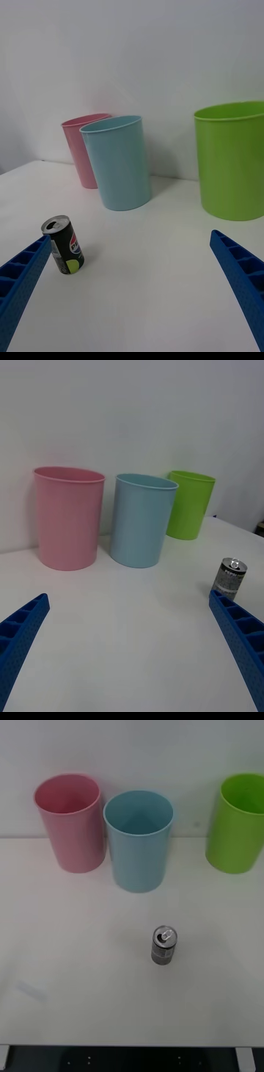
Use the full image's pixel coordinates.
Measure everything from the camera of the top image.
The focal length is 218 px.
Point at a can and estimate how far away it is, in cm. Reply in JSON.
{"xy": [62, 244], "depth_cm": 38.4}
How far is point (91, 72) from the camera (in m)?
0.718
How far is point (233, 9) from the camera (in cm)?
43.6
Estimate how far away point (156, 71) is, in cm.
58.9
